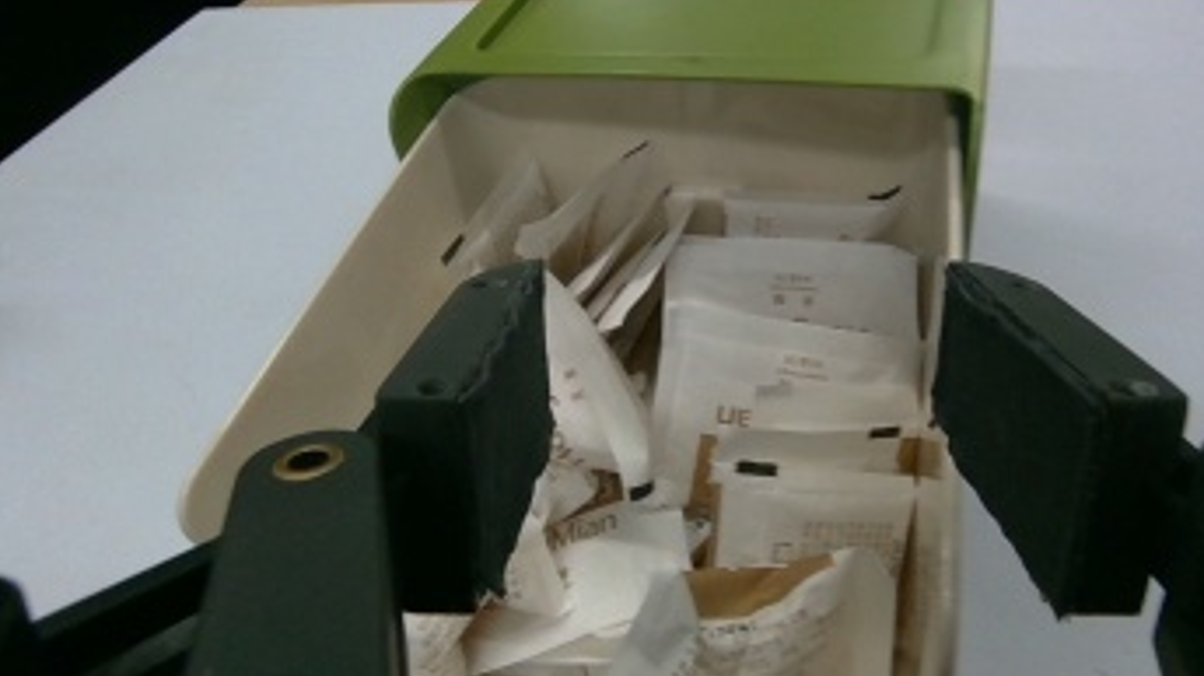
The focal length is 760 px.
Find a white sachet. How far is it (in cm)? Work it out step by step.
Pixel: (824, 281)
Edges: (671, 260), (914, 293)
Size in the image = sqrt((914 - 671)**2 + (293 - 260)**2) = 245 px
Actual size ~ 6.5 cm
Distance = focal length * actual size / size in the image = 760 * 6.5 / 245 = 20.2 cm
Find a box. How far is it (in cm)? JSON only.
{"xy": [740, 15], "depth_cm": 19.0}
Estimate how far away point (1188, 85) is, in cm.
33.1
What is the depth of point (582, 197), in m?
0.20
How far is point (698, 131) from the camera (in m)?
0.20
